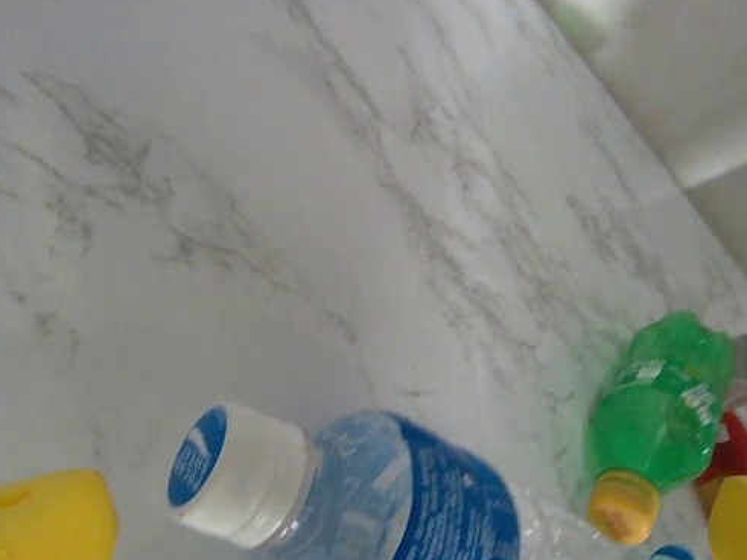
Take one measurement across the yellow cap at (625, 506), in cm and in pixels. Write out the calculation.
Physical span ≈ 3.1 cm
Endpoints: (591, 494), (657, 518)
Span in pixels = √((657 - 591)² + (518 - 494)²) = 70 px
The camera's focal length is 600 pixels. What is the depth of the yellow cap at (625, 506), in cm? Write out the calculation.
Distance = focal length × physical span / span in pixels = 600 × 3.1 / 70 = 26.6 cm
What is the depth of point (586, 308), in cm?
37.3
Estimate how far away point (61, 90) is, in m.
0.174
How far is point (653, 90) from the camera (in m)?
0.516
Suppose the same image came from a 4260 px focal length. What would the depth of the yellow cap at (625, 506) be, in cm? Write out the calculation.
Distance = focal length × physical span / span in pixels = 4260 × 3.1 / 70 = 188.7 cm
